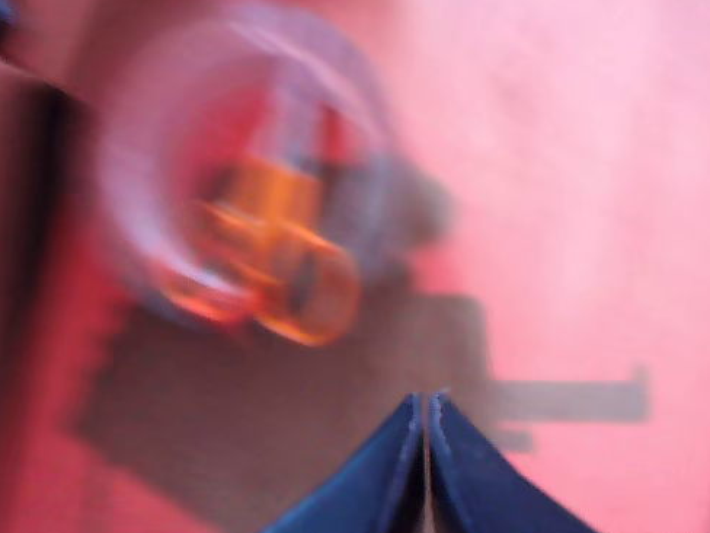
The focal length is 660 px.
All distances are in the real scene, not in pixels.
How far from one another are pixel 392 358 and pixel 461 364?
0.026 meters

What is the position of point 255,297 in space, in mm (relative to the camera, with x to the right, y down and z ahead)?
(-30, 10, 204)

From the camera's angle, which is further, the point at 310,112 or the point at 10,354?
the point at 10,354

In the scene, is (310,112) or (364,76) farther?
(364,76)

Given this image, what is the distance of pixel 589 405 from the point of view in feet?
0.755

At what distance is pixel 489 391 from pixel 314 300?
0.080m

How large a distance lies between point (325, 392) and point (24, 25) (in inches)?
7.50

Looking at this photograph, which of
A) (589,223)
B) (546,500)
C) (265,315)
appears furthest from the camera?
(589,223)

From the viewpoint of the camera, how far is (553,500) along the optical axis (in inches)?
3.43

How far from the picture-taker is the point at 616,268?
9.13 inches

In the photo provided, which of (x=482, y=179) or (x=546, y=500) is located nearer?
(x=546, y=500)

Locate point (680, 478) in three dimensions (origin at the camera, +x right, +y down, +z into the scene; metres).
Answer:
(0.114, 0.074, 0.222)

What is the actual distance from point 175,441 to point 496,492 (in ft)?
0.639

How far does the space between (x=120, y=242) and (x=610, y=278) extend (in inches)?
6.62

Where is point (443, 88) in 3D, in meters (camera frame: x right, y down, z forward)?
(0.033, -0.068, 0.249)

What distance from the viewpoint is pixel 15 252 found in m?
0.227

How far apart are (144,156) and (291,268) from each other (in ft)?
0.208

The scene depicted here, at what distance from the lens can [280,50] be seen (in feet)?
0.701

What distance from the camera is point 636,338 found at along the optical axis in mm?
229

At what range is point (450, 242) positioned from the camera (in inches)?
9.62

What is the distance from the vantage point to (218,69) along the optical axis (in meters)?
0.220

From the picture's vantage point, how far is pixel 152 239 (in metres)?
0.216

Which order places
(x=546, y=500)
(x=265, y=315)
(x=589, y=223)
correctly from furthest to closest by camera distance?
(x=589, y=223), (x=265, y=315), (x=546, y=500)
